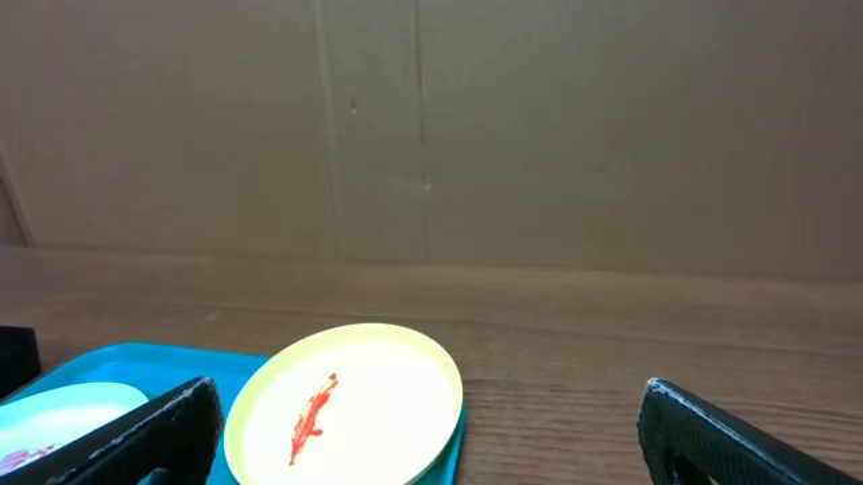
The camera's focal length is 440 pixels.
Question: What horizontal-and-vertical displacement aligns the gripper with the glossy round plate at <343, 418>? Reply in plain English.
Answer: 2.8 inches left and 8.6 inches down should do it.

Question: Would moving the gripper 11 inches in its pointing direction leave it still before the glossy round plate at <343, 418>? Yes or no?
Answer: No

